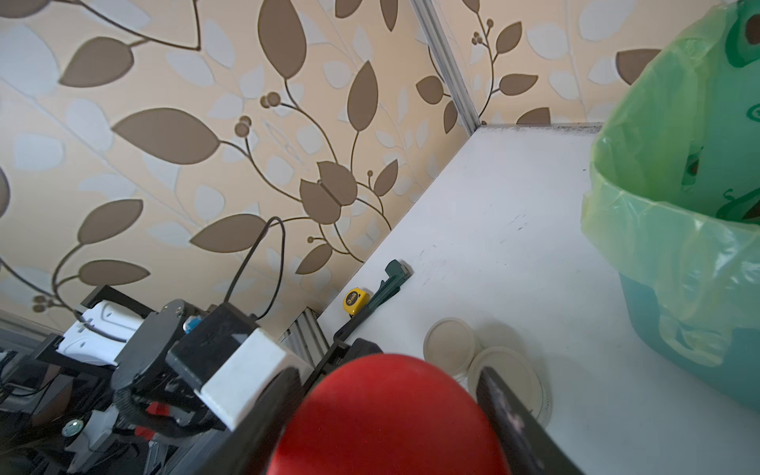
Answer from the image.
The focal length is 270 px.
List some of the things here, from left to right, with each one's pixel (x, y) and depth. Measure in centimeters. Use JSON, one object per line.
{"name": "dark green tool", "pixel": [398, 273], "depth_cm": 60.2}
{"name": "white round lid", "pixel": [449, 345], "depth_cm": 37.4}
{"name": "white round lid", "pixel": [515, 371], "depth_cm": 31.1}

